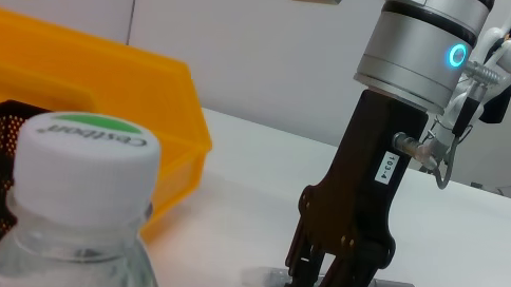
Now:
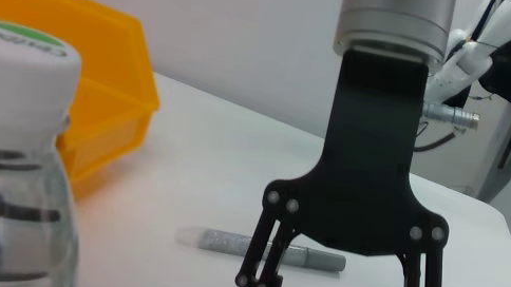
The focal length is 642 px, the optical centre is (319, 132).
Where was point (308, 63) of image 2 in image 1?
[351, 83]
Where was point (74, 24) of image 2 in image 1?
[123, 73]
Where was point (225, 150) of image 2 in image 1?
[278, 180]
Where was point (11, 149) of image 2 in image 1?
[97, 246]
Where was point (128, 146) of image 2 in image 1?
[185, 189]
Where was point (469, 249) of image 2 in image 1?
out of view
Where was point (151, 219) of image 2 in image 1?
[215, 262]
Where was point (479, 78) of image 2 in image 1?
out of view
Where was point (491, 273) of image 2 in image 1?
out of view
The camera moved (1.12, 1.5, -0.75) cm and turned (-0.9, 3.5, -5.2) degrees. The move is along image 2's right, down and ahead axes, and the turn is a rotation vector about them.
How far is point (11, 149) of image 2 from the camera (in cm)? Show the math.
Same point in image 1: (97, 246)
Lens distortion: small
With the camera's turn undone = (97, 246) rotated by (0.9, -3.5, 5.2) degrees = (43, 215)
Shift in y = 215 - 149 = 66 px
Pixels from centre = 215 - 132 = 83 px
Depth = (focal length * move down - pixels from centre * move ahead) / shift = (642 * 1.5 - 83 * (-0.75)) / 66 = (963 - (-62.25)) / 66 = 1025.25 / 66 = 15.5 cm
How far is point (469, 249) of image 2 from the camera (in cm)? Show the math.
Same point in image 1: out of view, so can't triangulate
Depth by eye ~ 64.3 cm
